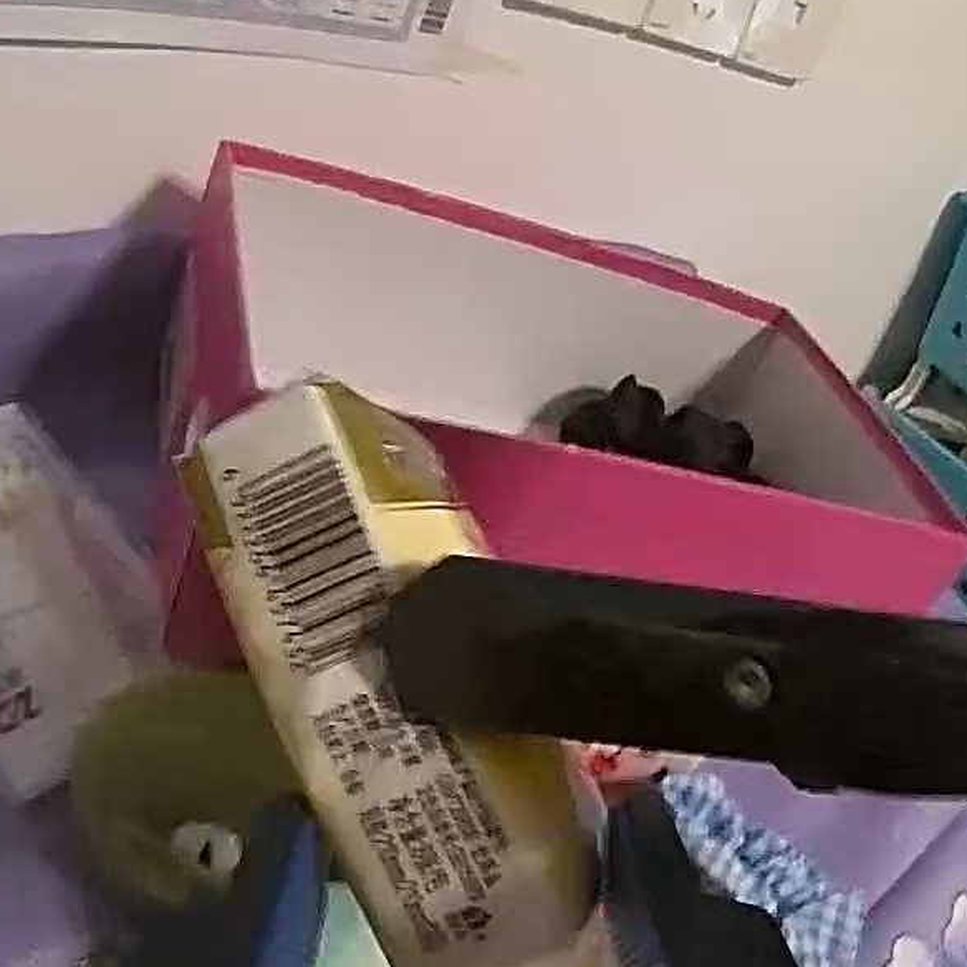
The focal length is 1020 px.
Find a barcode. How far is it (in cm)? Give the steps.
Position in the image: (292, 510)
Opposite edges: (275, 466), (351, 651)
Size in pixels = √((351 - 275)² + (651 - 466)²) = 200 px
Real size ≈ 2.4 cm
Distance = focal length · real size / size in pixels = 1020 · 2.4 / 200 = 12.2 cm
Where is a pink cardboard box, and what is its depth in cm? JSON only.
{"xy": [457, 317], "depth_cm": 43.6}
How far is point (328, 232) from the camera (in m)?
0.40
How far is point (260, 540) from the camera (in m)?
0.12
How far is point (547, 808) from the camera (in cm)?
11.3
